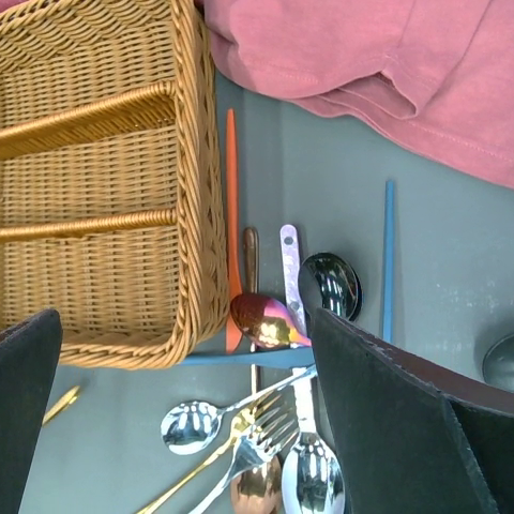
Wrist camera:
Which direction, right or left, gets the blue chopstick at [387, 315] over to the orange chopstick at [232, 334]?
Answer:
left
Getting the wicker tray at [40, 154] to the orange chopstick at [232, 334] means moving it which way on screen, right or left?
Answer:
right
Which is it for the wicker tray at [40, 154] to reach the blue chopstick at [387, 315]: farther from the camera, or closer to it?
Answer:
closer
